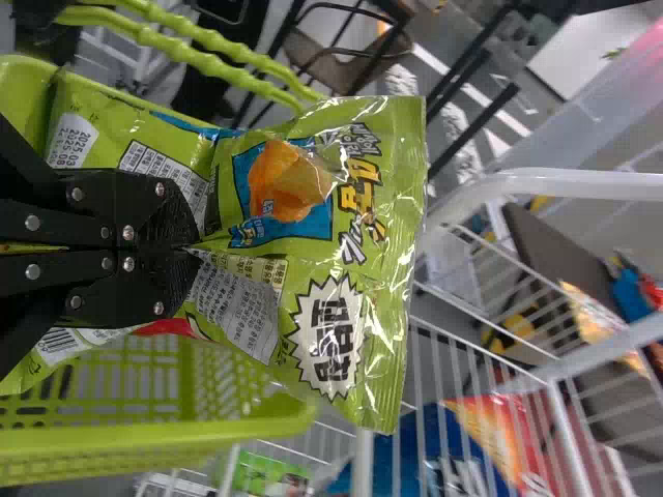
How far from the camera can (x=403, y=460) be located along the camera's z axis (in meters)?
0.401

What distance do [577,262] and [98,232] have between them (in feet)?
4.869

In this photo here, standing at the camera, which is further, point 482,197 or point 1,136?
point 482,197

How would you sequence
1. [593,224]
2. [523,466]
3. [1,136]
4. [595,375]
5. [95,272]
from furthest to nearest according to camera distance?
[593,224] → [595,375] → [523,466] → [95,272] → [1,136]

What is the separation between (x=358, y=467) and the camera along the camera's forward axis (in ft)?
0.869

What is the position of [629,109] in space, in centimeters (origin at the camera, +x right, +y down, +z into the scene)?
(132.5, -62.1, 182.7)

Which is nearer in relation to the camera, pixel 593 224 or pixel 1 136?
pixel 1 136

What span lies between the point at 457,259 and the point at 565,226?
0.601m

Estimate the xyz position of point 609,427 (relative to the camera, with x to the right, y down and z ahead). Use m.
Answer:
(0.562, 0.373, 0.830)

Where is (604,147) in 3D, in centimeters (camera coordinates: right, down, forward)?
(125.8, -46.4, 189.7)

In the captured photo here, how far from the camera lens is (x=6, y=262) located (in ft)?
0.307

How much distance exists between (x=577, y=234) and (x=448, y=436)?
5.473 feet

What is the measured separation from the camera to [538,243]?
4.066 feet

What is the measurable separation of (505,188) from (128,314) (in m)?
0.257

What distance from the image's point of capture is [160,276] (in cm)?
14.7

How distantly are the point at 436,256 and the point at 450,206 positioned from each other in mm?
1890

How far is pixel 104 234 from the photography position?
0.124 meters

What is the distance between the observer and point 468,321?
2.107 metres

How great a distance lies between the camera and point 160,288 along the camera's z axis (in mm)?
147

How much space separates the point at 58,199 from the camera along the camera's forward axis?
4.54 inches

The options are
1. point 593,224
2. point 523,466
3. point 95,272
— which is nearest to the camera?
point 95,272

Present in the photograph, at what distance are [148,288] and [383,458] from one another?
364 millimetres

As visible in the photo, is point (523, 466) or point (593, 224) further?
point (593, 224)
